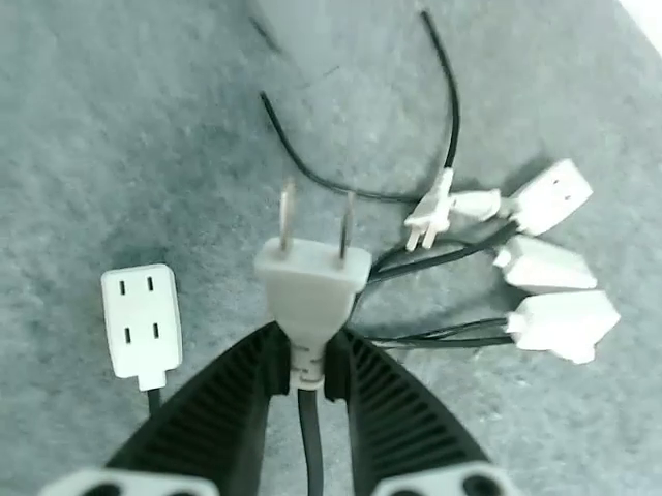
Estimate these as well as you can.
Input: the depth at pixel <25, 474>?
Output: 0.200 m from the camera.
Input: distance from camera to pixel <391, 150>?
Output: Pixel <391, 150> sits about 0.284 m away.
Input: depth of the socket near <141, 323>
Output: 0.209 m, roughly.
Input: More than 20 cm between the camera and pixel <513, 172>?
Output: Yes.
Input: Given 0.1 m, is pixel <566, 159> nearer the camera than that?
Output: No.
